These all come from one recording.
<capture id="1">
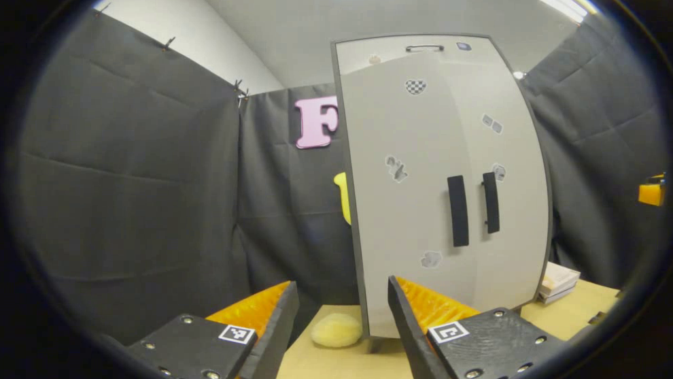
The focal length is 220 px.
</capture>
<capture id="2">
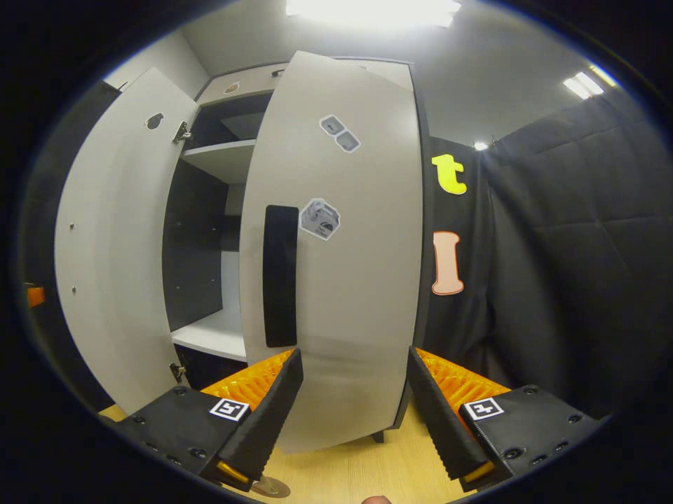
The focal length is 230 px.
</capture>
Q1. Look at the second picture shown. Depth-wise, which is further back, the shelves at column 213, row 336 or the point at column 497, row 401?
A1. The shelves at column 213, row 336 is the more distant one.

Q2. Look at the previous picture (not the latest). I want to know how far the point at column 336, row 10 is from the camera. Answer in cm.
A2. Somewhere near 149.2 centimetres.

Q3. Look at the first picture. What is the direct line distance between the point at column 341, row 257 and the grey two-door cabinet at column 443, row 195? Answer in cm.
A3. About 67.0 centimetres apart.

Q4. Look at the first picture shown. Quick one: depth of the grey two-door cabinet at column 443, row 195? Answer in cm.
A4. Its depth is about 43.0 centimetres.

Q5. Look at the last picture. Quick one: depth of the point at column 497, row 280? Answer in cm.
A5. 83.1 centimetres or so.

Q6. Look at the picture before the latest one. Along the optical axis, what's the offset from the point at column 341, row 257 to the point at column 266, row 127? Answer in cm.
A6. The gap is 16.9 centimetres.

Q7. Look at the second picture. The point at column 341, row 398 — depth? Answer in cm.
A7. Somewhere near 32.5 centimetres.

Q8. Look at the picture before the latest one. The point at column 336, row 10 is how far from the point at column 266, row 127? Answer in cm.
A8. They're about 176.4 centimetres apart.

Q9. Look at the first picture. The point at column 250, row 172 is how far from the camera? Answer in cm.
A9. Estimated at 107.0 centimetres.

